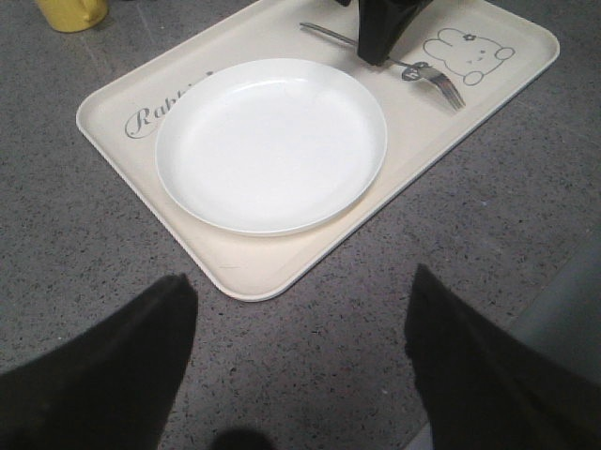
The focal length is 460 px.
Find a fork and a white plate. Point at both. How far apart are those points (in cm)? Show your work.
Fork: at (430, 74), depth: about 41.4 cm
White plate: at (272, 145), depth: about 38.0 cm
Gap in the image plane: about 15.5 cm
Depth gap = 41.4 - 38.0 = 3.4 cm
Straight-line distance = sqrt(gap in the image plane^2 + depth gap^2) = sqrt(15.5^2 + 3.4^2) = 15.9 cm
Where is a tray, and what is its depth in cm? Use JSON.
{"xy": [254, 269], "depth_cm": 32.0}
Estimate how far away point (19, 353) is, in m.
0.30
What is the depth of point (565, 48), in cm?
42.9
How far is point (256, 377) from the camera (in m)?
0.28
